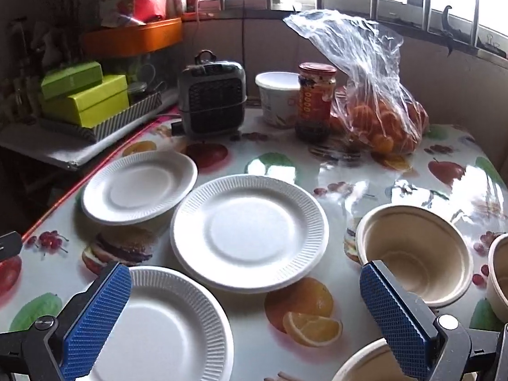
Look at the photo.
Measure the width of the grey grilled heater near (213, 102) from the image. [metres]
0.116 m

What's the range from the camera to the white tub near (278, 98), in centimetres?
49.7 cm

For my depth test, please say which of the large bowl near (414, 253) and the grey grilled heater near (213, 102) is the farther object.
The grey grilled heater

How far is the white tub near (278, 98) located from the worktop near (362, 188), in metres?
0.230 m

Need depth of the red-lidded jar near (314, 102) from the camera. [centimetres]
44.3 cm

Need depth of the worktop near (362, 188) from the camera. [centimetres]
37.6 cm

